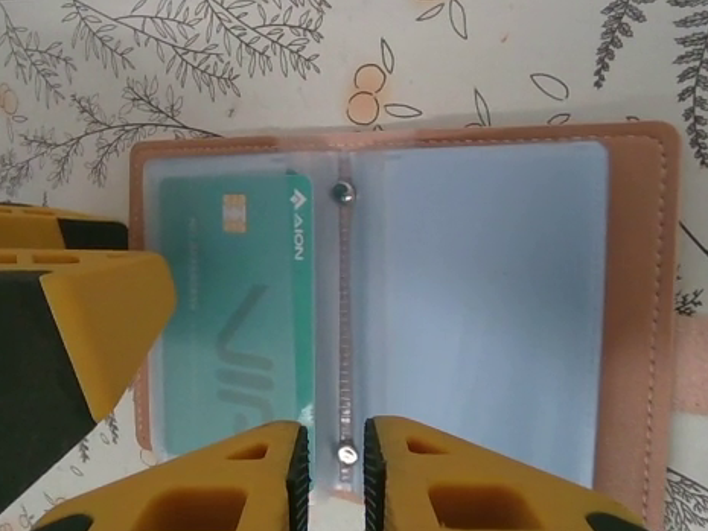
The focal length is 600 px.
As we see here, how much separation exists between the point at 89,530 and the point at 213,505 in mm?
15

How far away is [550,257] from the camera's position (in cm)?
13.9

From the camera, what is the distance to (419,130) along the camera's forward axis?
0.154 meters

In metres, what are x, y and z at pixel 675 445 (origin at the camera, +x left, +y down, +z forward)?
(-0.072, 0.040, 0.139)

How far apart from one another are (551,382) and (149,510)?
10.2 cm

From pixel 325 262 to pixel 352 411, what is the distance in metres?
0.042

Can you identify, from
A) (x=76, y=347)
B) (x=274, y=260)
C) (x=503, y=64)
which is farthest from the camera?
(x=274, y=260)

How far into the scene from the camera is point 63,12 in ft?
0.675

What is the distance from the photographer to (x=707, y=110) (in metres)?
0.127

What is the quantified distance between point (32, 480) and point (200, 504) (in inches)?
2.90

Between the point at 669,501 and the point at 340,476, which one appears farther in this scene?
the point at 340,476

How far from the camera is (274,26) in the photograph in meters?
0.169

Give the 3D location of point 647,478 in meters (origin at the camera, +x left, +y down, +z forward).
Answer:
(-0.067, 0.049, 0.141)

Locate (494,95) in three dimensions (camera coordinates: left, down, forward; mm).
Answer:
(-34, -42, 146)

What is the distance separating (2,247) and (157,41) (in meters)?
0.081

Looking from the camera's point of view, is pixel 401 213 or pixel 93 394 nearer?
pixel 93 394

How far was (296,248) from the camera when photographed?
0.536 ft

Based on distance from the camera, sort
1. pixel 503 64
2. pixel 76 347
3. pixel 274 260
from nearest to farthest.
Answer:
pixel 76 347 → pixel 503 64 → pixel 274 260

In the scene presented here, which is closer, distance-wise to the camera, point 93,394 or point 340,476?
point 93,394

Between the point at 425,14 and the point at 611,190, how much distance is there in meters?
0.063

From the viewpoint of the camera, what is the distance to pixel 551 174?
0.139 meters

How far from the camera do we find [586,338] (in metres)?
0.139

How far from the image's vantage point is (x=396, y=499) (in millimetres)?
69
